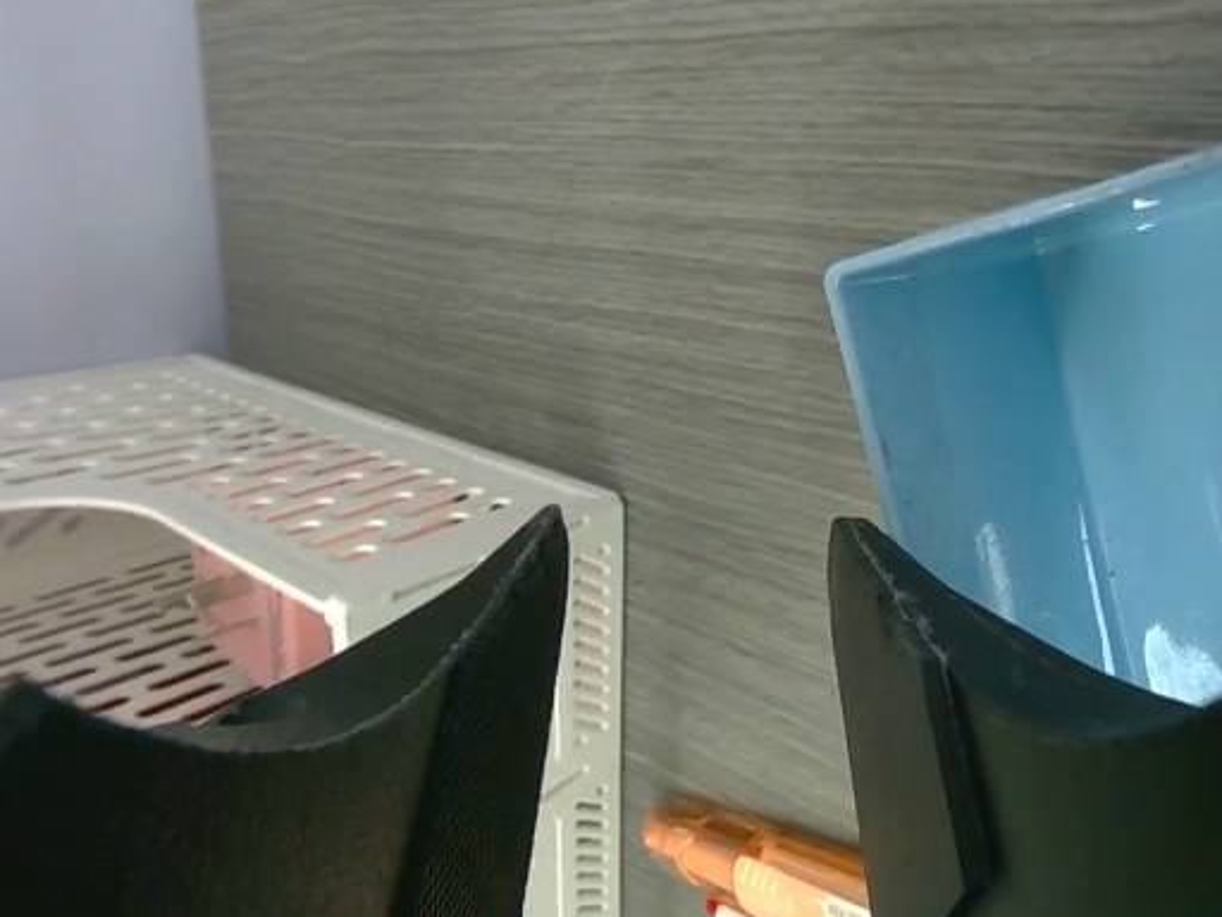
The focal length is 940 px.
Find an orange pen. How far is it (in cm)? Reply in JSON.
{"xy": [798, 884], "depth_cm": 24.0}
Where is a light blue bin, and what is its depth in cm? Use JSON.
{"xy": [1173, 402], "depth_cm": 17.3}
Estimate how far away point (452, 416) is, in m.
0.308
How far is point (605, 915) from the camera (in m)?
0.302
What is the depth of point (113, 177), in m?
0.365
